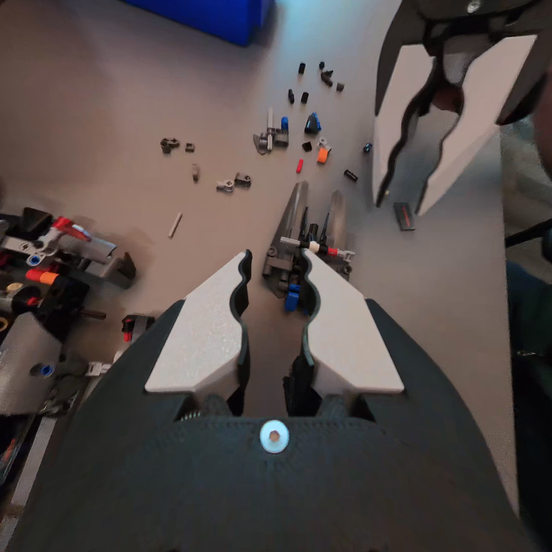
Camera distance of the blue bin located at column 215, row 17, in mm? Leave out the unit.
256
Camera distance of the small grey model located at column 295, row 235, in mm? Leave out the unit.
191
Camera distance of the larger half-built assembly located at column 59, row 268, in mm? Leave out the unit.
162
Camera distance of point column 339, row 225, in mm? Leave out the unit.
207
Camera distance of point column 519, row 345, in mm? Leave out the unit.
236
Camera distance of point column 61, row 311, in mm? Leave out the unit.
149
